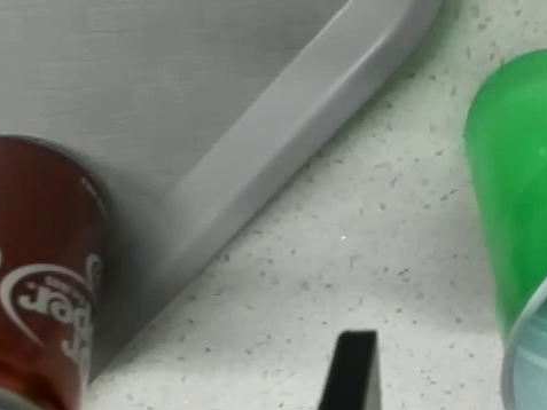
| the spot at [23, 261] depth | 22.7 centimetres |
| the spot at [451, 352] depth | 34.1 centimetres |
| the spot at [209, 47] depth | 26.3 centimetres |
